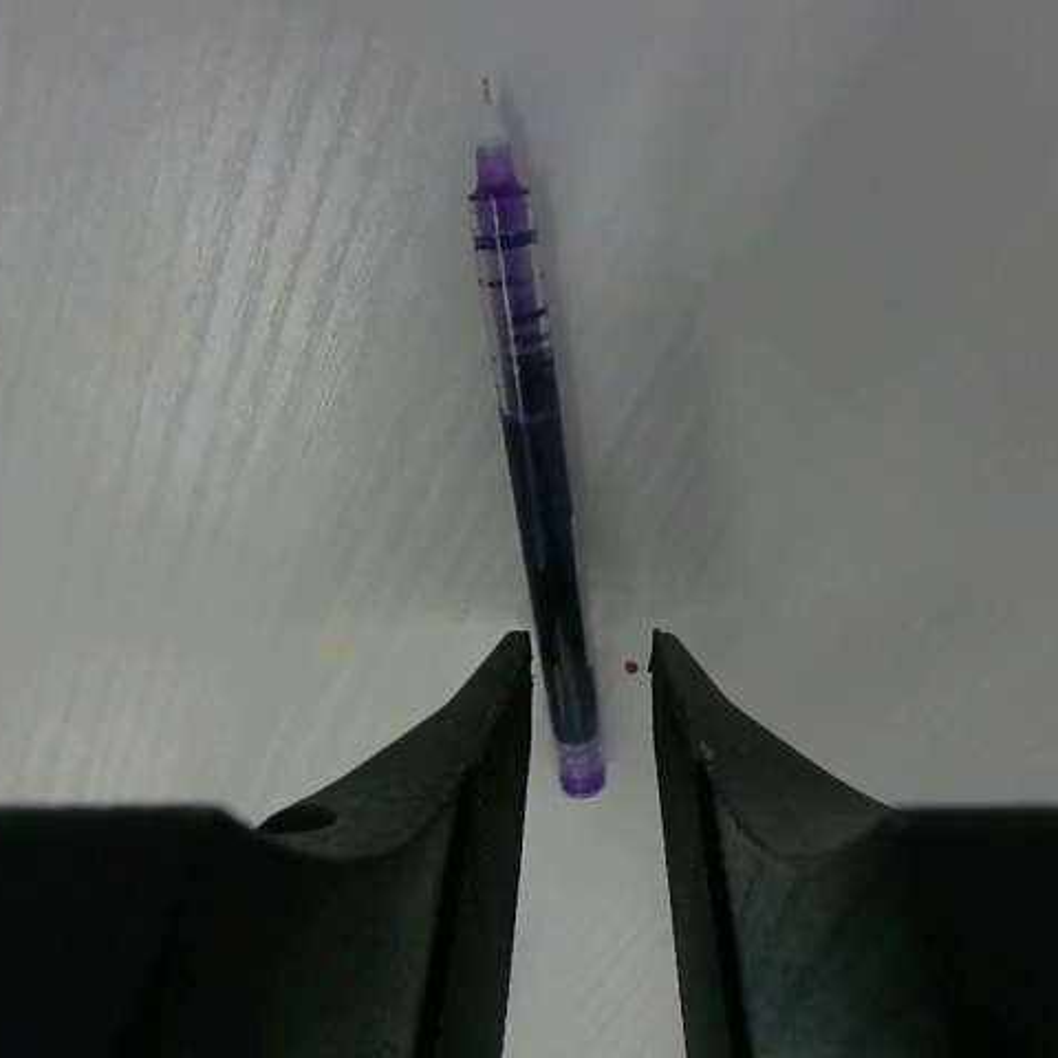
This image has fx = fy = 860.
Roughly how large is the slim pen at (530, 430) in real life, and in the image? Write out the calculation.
Real span ≈ 12.4 cm
Endpoints: (483, 82), (581, 797)
Span in pixels = √((581 - 483)² + (797 - 82)²) = 722 px
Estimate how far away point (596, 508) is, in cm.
14.9
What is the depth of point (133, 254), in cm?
12.8
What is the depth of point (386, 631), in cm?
15.8
